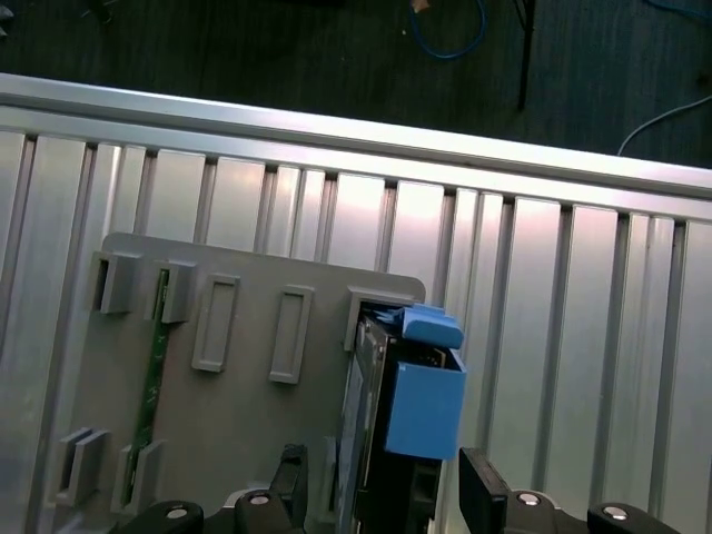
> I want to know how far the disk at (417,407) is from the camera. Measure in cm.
About 12.6 centimetres from the camera.
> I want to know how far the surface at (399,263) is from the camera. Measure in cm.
About 28.7 centimetres from the camera.
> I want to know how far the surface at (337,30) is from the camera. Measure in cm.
About 111.4 centimetres from the camera.
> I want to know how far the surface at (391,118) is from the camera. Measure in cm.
About 110.3 centimetres from the camera.
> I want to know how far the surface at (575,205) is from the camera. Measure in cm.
About 29.4 centimetres from the camera.
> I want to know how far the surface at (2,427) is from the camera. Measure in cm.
About 27.4 centimetres from the camera.
